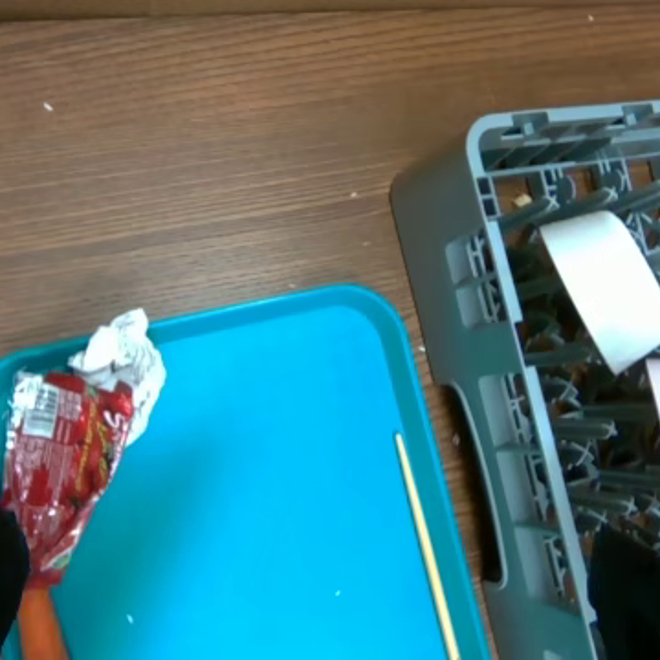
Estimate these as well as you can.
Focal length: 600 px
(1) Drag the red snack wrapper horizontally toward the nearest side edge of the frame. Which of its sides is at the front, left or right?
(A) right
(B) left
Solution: B
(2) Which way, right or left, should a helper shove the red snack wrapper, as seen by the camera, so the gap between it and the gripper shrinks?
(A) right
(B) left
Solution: A
